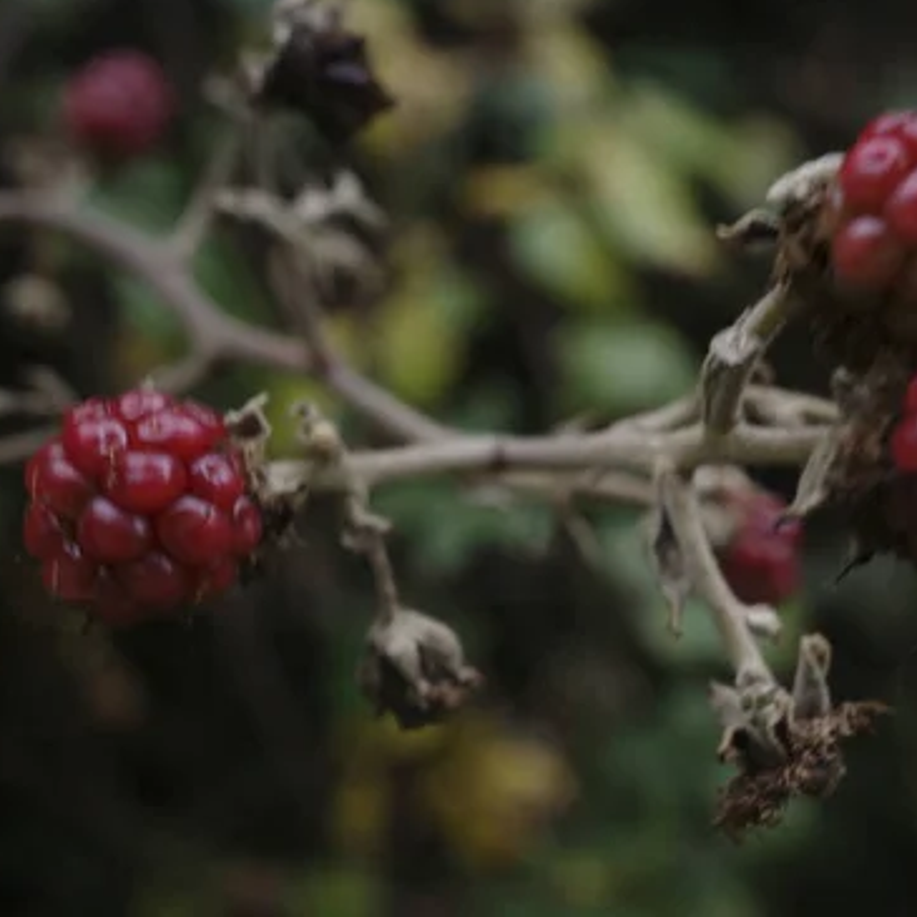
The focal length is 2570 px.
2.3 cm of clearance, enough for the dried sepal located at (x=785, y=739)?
Yes
